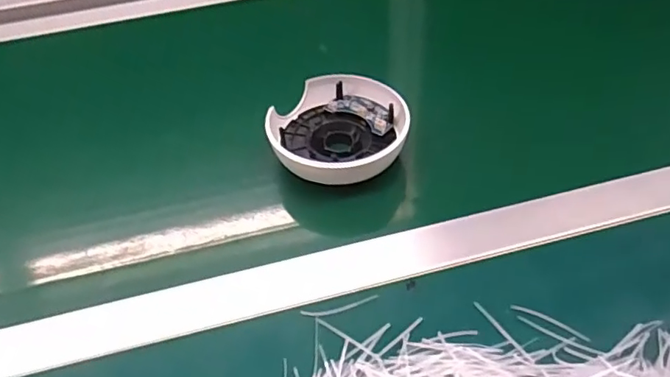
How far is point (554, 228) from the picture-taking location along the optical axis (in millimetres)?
419

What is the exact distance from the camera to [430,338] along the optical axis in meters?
0.359

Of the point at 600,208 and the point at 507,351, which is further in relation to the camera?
the point at 600,208

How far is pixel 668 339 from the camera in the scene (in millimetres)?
353

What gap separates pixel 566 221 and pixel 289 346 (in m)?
0.226

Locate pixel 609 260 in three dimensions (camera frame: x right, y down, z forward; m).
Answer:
(0.197, 0.051, 0.401)

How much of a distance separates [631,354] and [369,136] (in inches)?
9.94

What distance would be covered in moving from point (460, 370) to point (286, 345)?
111mm

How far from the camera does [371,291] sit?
392 millimetres

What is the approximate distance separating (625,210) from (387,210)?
0.618 feet

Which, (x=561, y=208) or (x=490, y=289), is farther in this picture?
(x=561, y=208)

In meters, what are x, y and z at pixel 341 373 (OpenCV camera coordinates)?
(0.004, 0.115, 0.346)

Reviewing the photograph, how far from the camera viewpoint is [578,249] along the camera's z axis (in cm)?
41.0

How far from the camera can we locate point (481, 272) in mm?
395

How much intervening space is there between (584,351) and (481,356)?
0.064m

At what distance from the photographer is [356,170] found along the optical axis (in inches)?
18.02

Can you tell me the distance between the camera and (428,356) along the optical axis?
350 millimetres

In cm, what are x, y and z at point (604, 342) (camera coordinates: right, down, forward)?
(17.1, 9.7, 35.4)

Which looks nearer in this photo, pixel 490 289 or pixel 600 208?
pixel 490 289

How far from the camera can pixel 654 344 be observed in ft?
1.152

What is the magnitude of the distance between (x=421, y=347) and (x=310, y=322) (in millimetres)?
75
